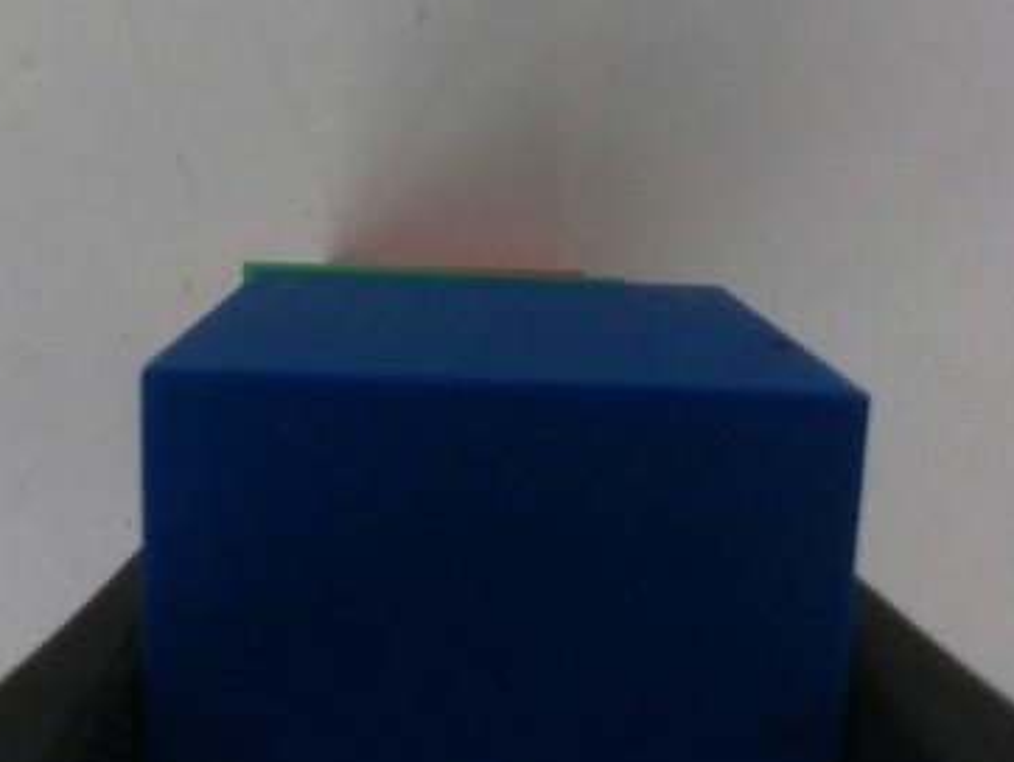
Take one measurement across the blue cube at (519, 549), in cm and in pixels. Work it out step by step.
Real size ~ 6.3 cm
Edge pixels: (144, 549), (852, 549)
Size in the image = 852 - 144 = 708 px
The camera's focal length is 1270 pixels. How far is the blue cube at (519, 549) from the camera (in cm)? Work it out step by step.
Distance from the camera = focal length * real size / size in the image = 1270 * 6.3 / 708 = 11.3 cm
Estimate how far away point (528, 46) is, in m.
0.266
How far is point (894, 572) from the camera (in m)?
0.267
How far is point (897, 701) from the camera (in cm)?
8.9
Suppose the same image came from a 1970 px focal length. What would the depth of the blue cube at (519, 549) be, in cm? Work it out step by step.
Distance from the camera = focal length * real size / size in the image = 1970 * 6.3 / 708 = 17.5 cm
